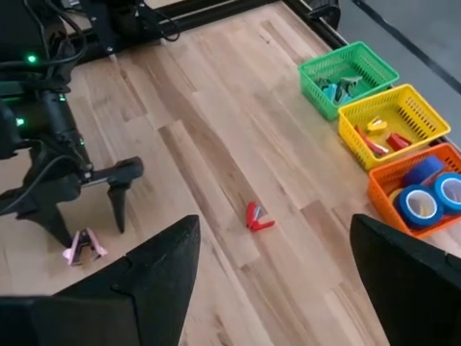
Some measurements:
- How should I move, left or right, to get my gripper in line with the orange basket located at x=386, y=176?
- Right.
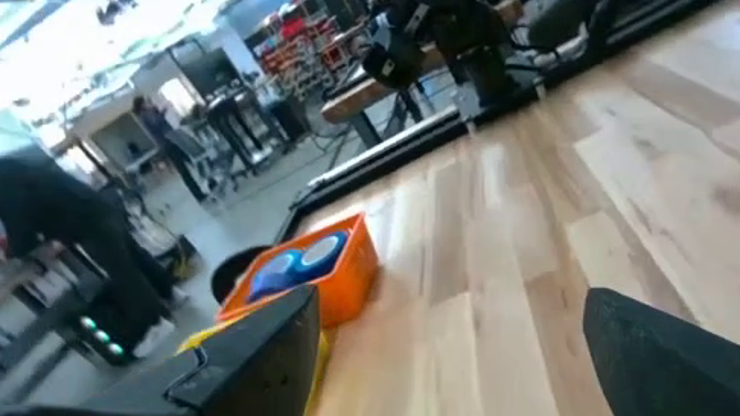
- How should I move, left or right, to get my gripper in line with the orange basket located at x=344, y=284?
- Left.
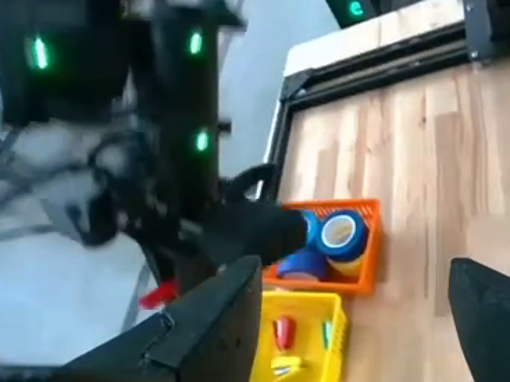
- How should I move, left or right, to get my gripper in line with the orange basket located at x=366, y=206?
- Right.
